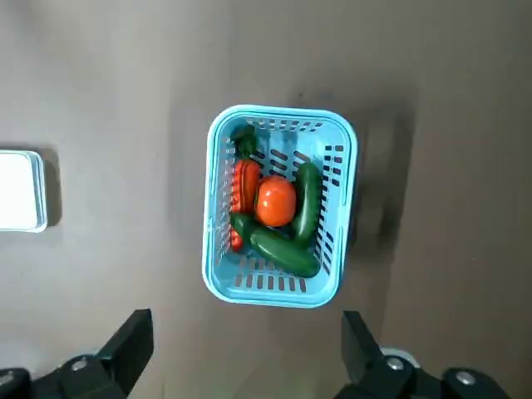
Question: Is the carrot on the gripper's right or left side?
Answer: Left

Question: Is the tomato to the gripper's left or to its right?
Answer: Right

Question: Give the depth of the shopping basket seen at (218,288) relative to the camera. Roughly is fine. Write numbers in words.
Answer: Four hundred sixty-four millimetres

